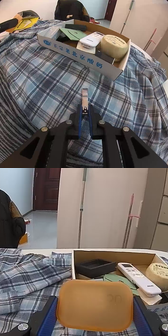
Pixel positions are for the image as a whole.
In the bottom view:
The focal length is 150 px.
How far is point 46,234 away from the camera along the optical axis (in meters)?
2.594

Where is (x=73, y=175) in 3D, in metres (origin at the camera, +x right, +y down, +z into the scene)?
(-0.131, -0.822, 1.415)

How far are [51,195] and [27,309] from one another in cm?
420.4

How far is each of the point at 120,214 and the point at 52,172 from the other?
3.081 metres

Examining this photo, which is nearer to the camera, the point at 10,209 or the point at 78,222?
the point at 10,209

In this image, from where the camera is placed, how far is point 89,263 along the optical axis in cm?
34.5

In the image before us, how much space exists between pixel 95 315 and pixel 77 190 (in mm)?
1558

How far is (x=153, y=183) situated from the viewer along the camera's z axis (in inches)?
47.64

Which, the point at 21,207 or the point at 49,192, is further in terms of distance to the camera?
the point at 49,192

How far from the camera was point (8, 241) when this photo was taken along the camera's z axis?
1.233m

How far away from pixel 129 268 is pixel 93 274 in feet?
0.345

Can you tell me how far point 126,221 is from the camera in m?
1.624

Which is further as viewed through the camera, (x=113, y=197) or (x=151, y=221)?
(x=113, y=197)

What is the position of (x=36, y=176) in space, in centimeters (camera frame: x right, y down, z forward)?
(-142.6, -223.1, 371.1)

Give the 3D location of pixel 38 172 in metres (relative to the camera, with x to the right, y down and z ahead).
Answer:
(-1.351, -2.328, 3.660)

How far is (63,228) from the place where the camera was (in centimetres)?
167.4

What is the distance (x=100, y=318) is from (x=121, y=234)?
167.1 centimetres

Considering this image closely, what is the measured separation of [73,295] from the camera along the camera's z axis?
11.2 cm

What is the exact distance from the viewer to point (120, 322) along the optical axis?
0.330ft

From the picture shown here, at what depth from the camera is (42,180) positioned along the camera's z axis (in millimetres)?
3762

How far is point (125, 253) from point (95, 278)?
132mm

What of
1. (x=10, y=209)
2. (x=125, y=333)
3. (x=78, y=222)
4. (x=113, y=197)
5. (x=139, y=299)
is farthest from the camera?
(x=78, y=222)

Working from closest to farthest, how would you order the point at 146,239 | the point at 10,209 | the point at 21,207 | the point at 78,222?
the point at 10,209
the point at 146,239
the point at 78,222
the point at 21,207
